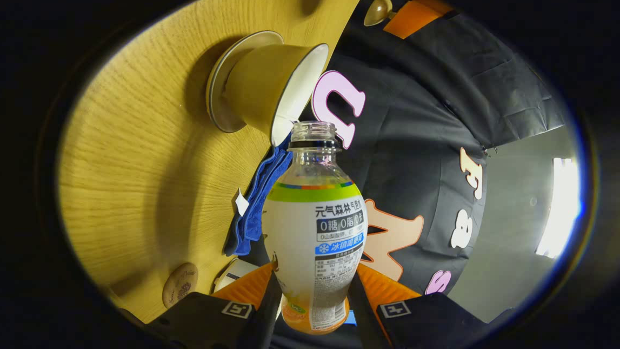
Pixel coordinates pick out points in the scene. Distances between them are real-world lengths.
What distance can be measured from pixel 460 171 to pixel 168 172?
1221 millimetres

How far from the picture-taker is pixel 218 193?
0.655 ft

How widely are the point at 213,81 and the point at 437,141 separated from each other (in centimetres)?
104.2

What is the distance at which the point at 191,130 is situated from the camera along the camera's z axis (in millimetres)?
99

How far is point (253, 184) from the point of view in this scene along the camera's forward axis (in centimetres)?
34.4

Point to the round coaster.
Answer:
[179,284]

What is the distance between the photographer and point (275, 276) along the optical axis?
0.334ft

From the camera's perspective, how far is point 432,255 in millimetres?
615

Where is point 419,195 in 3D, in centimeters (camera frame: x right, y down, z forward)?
(50.8, 10.1, 68.7)

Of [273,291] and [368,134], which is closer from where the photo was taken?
[273,291]

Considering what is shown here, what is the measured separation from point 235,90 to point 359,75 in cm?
80.6

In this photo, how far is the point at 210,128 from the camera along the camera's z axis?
0.12m

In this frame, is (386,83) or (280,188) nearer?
(280,188)

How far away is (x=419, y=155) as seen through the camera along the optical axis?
758 mm

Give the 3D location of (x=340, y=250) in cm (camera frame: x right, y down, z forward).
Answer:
(1.5, 4.3, 7.9)

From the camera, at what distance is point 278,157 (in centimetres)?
40.4

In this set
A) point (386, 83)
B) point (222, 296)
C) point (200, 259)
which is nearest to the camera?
point (222, 296)

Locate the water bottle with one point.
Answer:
[314, 234]

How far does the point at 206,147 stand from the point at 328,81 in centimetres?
62.1
